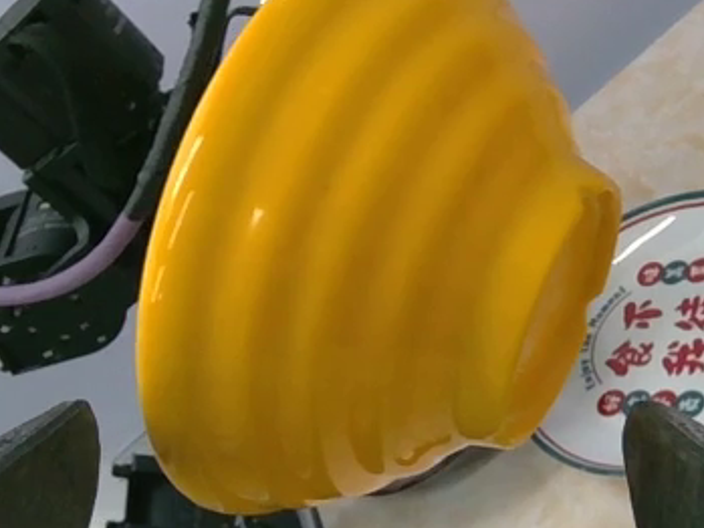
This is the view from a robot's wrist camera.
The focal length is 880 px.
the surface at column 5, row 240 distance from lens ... 0.384 metres
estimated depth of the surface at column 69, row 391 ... 0.809 metres
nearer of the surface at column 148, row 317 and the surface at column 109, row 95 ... the surface at column 148, row 317
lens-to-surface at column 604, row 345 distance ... 0.541 metres
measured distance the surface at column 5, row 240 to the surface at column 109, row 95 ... 0.095 metres
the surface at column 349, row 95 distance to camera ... 0.135 metres
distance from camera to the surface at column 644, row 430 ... 0.136 metres
